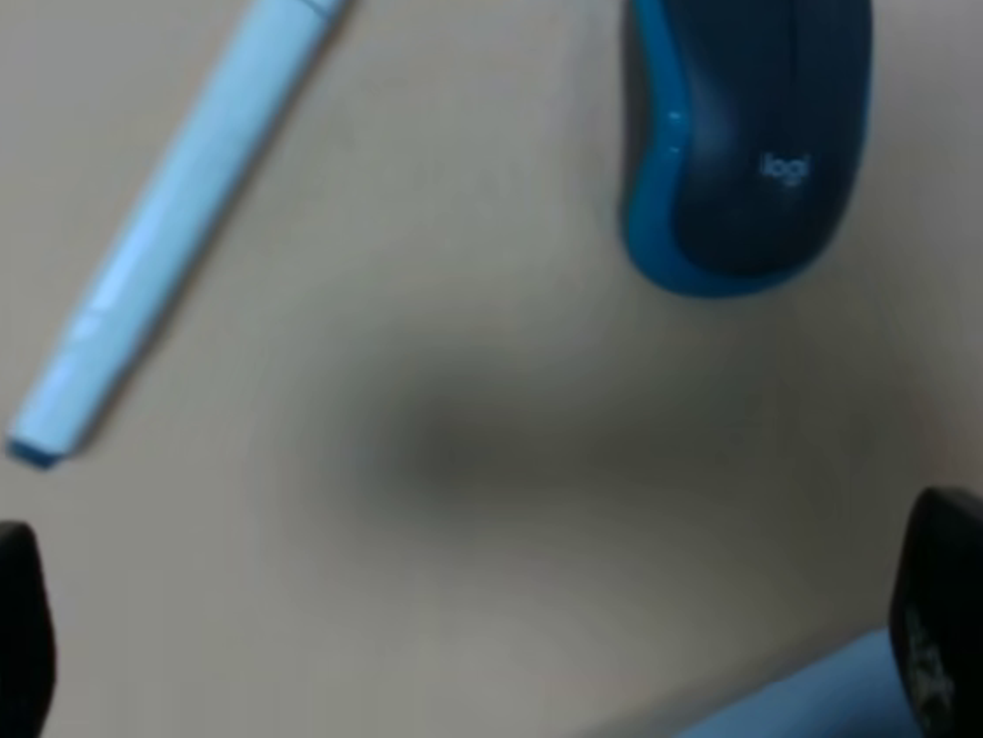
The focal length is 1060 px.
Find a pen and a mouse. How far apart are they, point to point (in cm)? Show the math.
Pen: at (197, 176), depth ~ 24.3 cm
Mouse: at (749, 90), depth ~ 23.7 cm
Gap in the image plane ~ 12.5 cm
Depth gap = 24.3 - 23.7 = 0.6 cm
Straight-line distance = sqrt(gap in the image plane**2 + depth gap**2) = sqrt(12.5**2 + 0.6**2) = 12.5 cm
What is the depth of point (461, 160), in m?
0.26
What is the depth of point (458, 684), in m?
0.28
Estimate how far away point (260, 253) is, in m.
0.26
